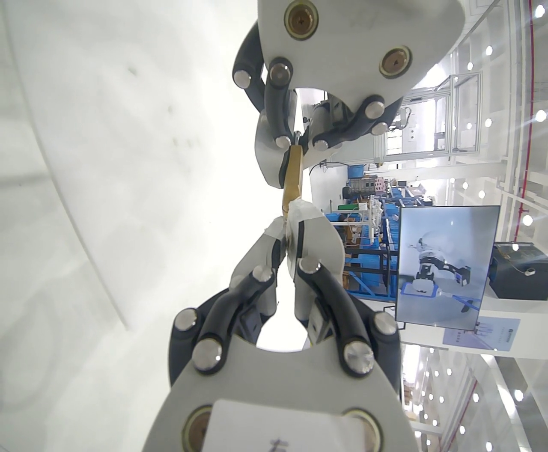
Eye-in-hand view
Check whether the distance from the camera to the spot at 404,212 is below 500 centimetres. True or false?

true

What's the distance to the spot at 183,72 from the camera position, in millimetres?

190 millimetres

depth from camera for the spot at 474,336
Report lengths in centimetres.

197.2 centimetres

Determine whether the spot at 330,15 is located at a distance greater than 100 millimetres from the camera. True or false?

false

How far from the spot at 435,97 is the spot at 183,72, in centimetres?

339.8 centimetres

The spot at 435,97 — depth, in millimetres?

2488 millimetres

